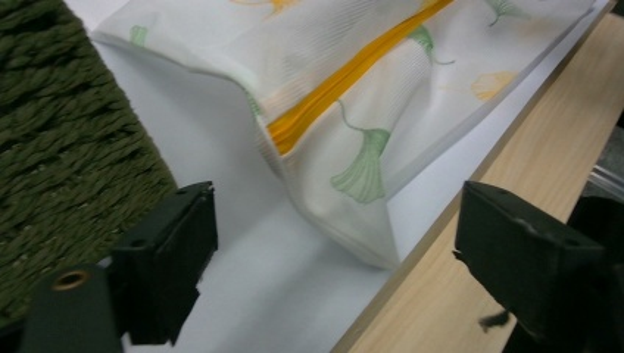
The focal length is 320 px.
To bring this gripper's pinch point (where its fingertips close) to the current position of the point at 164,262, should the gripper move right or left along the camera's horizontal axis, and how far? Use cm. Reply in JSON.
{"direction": "left", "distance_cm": 4.1}

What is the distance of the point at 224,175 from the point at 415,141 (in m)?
0.121

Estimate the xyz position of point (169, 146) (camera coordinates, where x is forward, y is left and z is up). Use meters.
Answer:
(0.191, 0.085, 0.018)

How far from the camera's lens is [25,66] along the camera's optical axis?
86 mm

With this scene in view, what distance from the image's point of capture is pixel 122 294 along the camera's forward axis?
0.210 ft

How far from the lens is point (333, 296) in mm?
155

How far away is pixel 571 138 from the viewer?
0.799 feet

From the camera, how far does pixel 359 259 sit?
16.1 centimetres

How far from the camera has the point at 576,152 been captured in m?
0.237

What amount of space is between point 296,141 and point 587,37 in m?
0.360

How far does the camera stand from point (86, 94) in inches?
4.00

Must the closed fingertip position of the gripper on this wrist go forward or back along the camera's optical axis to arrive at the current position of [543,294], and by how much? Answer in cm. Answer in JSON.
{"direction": "back", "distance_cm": 4.9}

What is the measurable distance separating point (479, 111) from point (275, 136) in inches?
6.76

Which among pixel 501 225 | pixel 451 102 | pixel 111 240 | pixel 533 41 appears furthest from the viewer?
pixel 533 41

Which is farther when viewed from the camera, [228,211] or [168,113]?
[168,113]

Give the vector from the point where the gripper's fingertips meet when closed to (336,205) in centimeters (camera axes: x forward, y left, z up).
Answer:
(2.7, -0.1, -0.5)

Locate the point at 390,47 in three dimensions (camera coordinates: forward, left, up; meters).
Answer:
(0.197, -0.049, 0.080)

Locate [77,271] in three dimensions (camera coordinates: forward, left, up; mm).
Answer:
(64, 47, -19)

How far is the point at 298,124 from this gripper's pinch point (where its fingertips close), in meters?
0.038

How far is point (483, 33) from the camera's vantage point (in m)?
0.280

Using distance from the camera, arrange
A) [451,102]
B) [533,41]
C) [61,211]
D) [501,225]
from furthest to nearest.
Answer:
[533,41] > [451,102] > [61,211] > [501,225]

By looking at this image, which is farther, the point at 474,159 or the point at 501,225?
the point at 474,159

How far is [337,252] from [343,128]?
64mm

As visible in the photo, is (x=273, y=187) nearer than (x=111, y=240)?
No

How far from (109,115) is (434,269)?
171 mm

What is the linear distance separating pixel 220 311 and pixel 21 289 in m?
0.077

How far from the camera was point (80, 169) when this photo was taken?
0.117m
